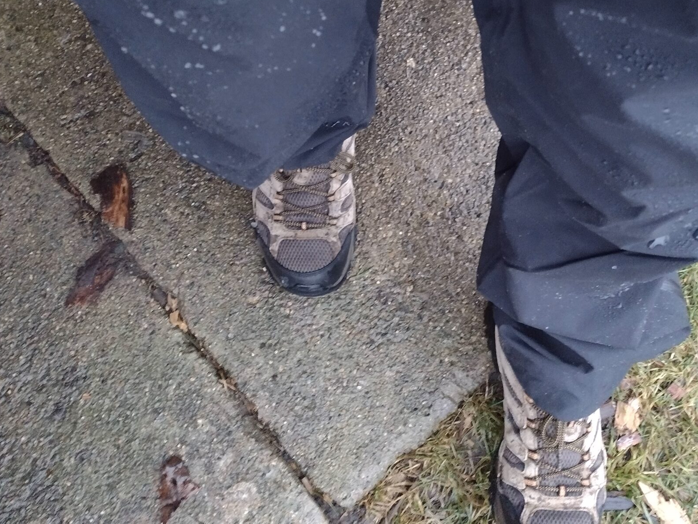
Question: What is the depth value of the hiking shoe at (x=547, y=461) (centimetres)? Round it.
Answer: 83

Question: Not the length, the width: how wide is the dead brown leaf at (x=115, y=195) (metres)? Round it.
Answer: 0.03

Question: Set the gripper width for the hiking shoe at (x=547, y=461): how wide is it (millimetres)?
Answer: 107

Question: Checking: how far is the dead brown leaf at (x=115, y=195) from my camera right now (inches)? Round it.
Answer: 37

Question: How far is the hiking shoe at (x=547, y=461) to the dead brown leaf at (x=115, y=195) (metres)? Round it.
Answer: 0.50

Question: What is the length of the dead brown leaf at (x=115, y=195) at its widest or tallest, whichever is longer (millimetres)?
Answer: 68

